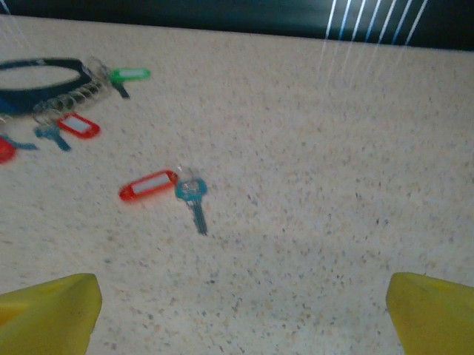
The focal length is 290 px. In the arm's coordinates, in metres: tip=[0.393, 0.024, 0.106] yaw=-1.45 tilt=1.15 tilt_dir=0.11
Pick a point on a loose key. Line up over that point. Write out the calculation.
Loose key: at (192, 191)
Going straight down, the gripper lands at: (239, 346)
Gap right in the image: about -0.038 m
Gap up in the image: about 0.110 m
Image right, in the arm's axes = (cos(yaw), sin(yaw)) = (cos(-1.45), sin(-1.45)) = (0.121, -0.993)
Image up, in the arm's axes = (-sin(yaw), cos(yaw)) = (0.993, 0.121)
Move = gap right * image right + gap up * image up = -0.038 * (0.121, -0.993) + 0.110 * (0.993, 0.121) = (0.105, 0.051) m
Target = tip + move = (0.393, 0.024) + (0.105, 0.051) = (0.498, 0.075) m
Length of the move = sqrt(0.105^2 + 0.051^2) = 0.117 m
Lined up before moving (within 0.02 m)? 0.117 >= 0.02, so no
